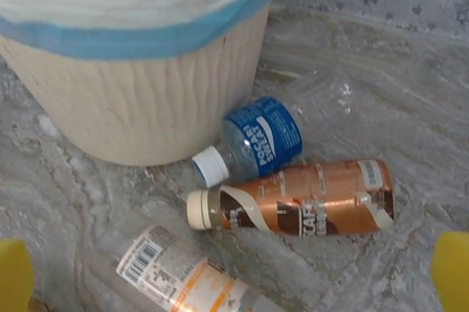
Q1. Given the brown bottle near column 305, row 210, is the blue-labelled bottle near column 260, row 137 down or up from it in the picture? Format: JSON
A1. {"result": "up"}

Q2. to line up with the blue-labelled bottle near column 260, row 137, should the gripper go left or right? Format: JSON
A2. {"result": "right"}

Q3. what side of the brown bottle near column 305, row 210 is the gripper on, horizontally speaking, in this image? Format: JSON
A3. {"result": "left"}

